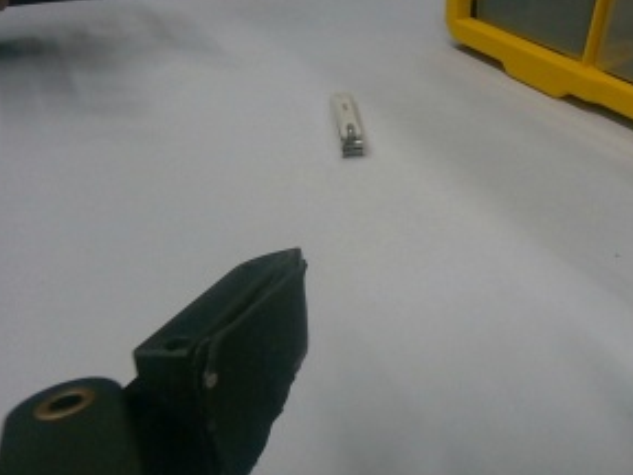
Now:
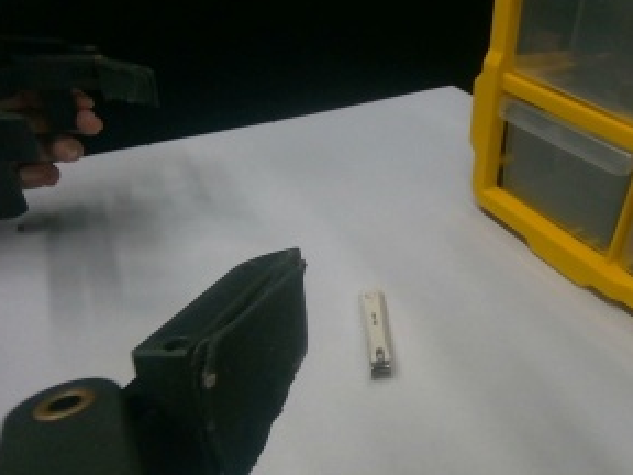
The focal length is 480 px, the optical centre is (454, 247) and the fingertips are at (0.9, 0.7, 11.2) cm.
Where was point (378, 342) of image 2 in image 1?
[349, 120]
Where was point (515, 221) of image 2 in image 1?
[489, 44]
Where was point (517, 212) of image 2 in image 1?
[491, 34]
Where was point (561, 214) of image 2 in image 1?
[536, 31]
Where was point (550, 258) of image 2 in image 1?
[526, 76]
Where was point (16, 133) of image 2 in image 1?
out of view
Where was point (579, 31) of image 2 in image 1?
out of view
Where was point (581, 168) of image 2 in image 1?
out of view
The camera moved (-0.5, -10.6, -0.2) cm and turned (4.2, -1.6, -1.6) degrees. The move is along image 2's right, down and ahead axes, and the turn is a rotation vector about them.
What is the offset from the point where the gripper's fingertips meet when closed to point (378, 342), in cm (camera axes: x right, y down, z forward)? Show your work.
Same point in image 1: (349, 120)
Lens distortion: small
With the camera's turn undone = (349, 120) rotated by (-4.2, 1.6, 1.6) degrees = (368, 155)
Disparity in y = 155 - 342 = -187 px
Pixels from centre = 155 - 247 = -92 px
Depth = (focal length × move down - pixels from centre × move ahead) / disparity = (480 × (-10.6) - (-92) × (-0.2)) / (-187) = (-5088 - 18.4) / (-187) = -5106.4 / (-187) = 27.3 cm
Right of the camera = (x - centre x) × depth / focal length = (378 - 454) × 27.3 / 480 = -4.3 cm
Down from the camera = (y - centre y) × depth / focal length = (342 - 247) × 27.3 / 480 = 5.4 cm
From the fingertips = (right, down, depth) - fingertips = (-4.3, 5.4, 27.3) - (0.9, 0.7, 11.2) = (-5.2, 4.7, 16.1) cm
Between the fingers? no
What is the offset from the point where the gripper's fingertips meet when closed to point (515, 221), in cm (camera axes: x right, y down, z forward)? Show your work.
Same point in image 1: (489, 44)
Lens distortion: small
With the camera's turn undone = (489, 44) rotated by (-4.2, 1.6, 1.6) degrees = (506, 85)
Disparity in y = 85 - 221 = -136 px
Pixels from centre = 85 - 247 = -162 px
Depth = (focal length × move down - pixels from centre × move ahead) / disparity = (480 × (-10.6) - (-162) × (-0.2)) / (-136) = (-5088 - 32.4) / (-136) = -5120.4 / (-136) = 37.6 cm
Right of the camera = (x - centre x) × depth / focal length = (515 - 454) × 37.6 / 480 = 4.8 cm
Down from the camera = (y - centre y) × depth / focal length = (221 - 247) × 37.6 / 480 = -2.0 cm
From the fingertips = (right, down, depth) - fingertips = (4.8, -2.0, 37.6) - (0.9, 0.7, 11.2) = (3.9, -2.7, 26.4) cm
Between the fingers? no
